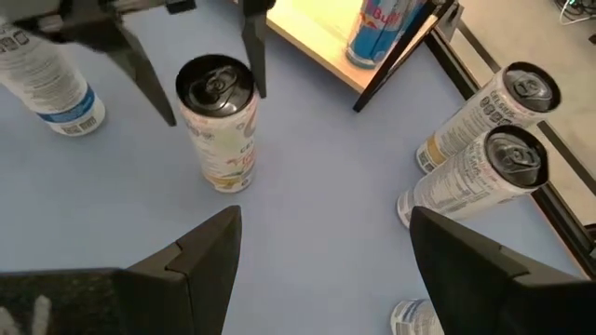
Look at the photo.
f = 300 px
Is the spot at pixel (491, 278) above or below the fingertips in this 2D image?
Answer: below
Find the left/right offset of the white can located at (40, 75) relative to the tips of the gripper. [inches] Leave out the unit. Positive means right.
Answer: -9.2
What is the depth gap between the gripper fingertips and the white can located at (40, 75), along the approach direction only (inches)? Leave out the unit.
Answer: 6.7
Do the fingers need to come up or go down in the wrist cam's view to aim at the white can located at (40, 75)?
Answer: up
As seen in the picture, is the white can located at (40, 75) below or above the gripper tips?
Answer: above
